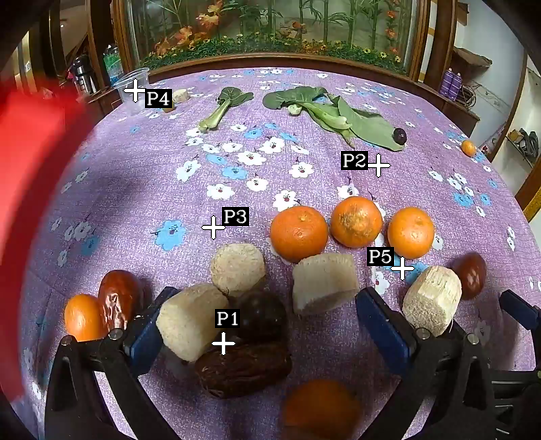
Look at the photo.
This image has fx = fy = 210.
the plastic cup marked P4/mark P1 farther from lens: The plastic cup marked P4
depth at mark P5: 121 mm
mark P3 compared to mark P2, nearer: Mark P3
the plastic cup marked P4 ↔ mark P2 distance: 422 mm
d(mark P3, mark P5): 136 mm
